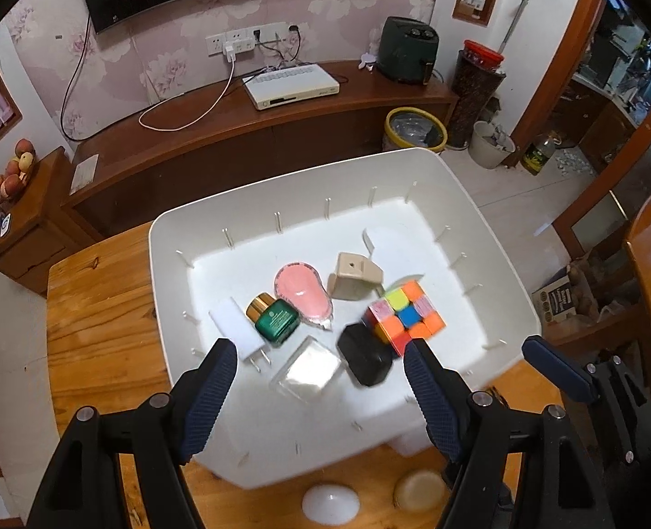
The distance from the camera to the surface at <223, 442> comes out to 0.199 m.
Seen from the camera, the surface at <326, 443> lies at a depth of 0.203 m.
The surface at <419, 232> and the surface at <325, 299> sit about 0.151 m from each other.
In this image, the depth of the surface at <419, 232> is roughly 0.335 m.
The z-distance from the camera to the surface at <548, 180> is 1.396 m.
